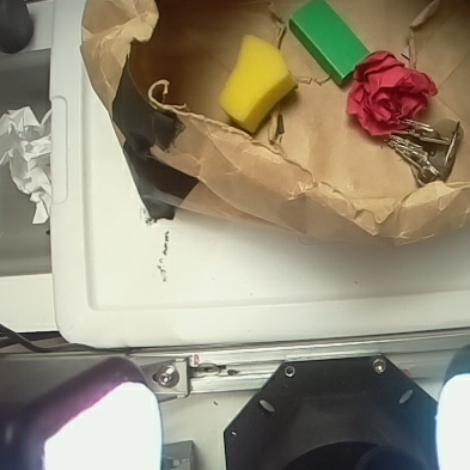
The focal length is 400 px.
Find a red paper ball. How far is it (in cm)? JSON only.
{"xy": [389, 91], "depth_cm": 25.4}
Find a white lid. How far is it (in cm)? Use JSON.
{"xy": [316, 279], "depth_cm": 28.6}
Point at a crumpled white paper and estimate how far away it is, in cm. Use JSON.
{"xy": [26, 153], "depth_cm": 32.1}
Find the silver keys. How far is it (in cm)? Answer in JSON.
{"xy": [425, 148], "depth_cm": 28.4}
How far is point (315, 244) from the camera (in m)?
0.287
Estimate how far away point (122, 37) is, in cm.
17.5
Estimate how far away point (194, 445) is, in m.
0.283
